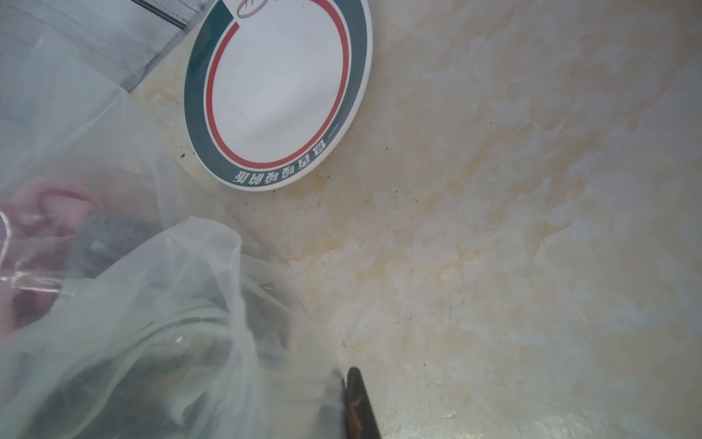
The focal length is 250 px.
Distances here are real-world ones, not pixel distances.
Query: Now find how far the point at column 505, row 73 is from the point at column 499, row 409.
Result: 192 millimeters.
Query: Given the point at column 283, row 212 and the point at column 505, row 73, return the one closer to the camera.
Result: The point at column 505, row 73.
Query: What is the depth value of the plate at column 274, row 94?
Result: 203 millimeters.
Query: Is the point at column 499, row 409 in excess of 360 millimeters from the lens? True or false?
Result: False.
